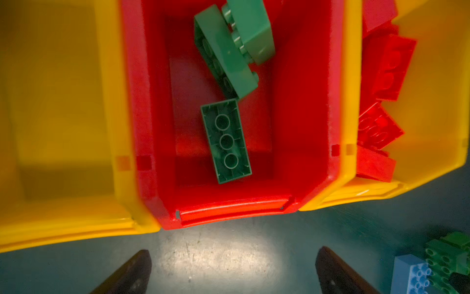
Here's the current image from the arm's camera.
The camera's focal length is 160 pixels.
The green lego at x=221, y=113 stays where it is. Does the blue brick at x=412, y=271 need to be moved left or right to reach it?
left
Picture-wise, does getting the green lego at x=221, y=113 to the green brick at x=245, y=14 require moving it down or up?
up
Compared with the blue brick at x=412, y=271, which side is the yellow bin at x=69, y=192 on in the image, left or right?
left
Given that the yellow bin at x=69, y=192 won't move, must the green brick at x=245, y=14 go left or right to reach it?
left
With the gripper fingers opening to 1.5 cm, is the green lego at x=221, y=113 narrow enough to fit between them? Yes or no?
no
Tell me: is the blue brick at x=412, y=271 closer to or farther from the camera than the green brick at x=245, y=14?
farther
The yellow bin at x=69, y=192 stays where it is. Does the green brick at x=245, y=14 need to move up or down in the image to get there?
down
With respect to the picture, does the blue brick at x=412, y=271 head down or up to reach the green brick at x=245, y=14?
up
